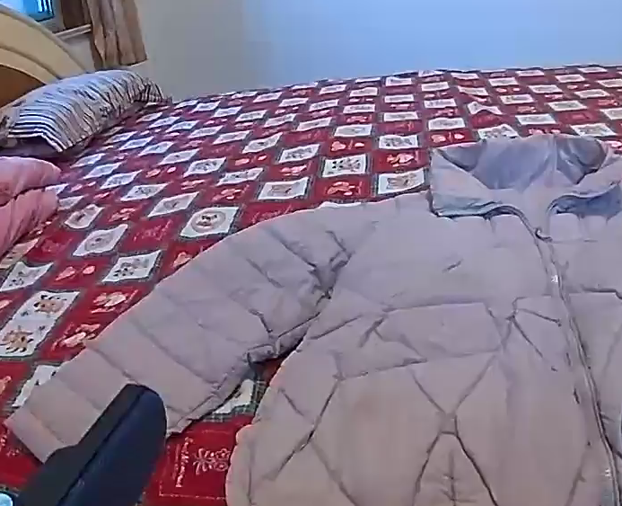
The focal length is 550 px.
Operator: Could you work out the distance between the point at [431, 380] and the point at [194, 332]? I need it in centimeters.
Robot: 24.7
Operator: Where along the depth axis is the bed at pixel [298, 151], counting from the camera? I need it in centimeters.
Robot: 108.5
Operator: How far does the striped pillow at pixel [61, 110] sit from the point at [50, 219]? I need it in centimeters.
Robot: 51.1
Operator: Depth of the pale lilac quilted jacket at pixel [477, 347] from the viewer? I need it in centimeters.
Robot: 42.2
